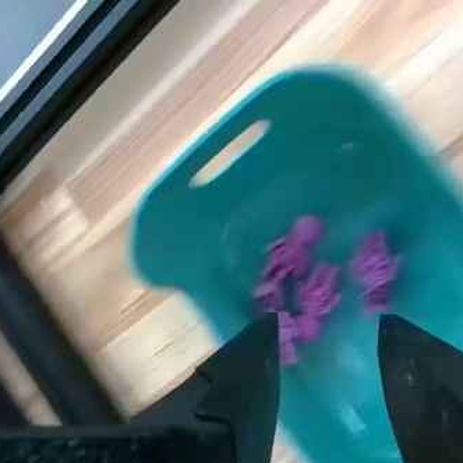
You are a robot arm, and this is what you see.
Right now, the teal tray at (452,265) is 4 inches from the gripper tips.
